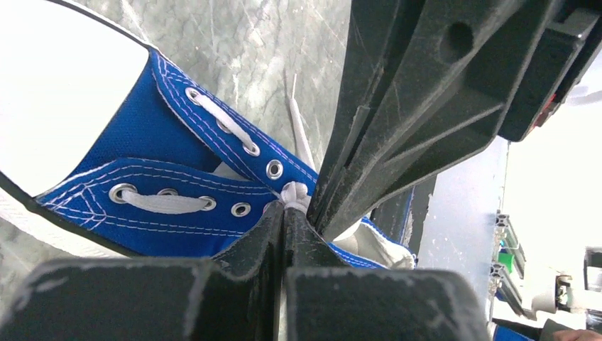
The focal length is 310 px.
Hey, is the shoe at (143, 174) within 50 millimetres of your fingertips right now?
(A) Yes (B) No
(B)
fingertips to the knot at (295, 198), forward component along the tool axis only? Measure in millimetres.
5 millimetres.
